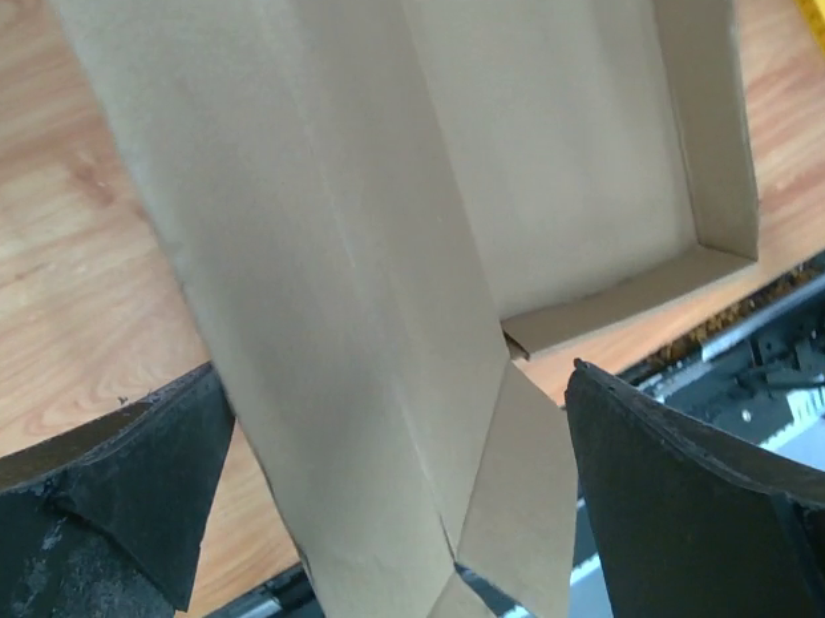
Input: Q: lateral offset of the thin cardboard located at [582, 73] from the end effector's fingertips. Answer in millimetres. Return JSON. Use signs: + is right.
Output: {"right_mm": 122}
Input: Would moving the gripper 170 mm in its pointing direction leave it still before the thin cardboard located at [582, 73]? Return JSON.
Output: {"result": true}
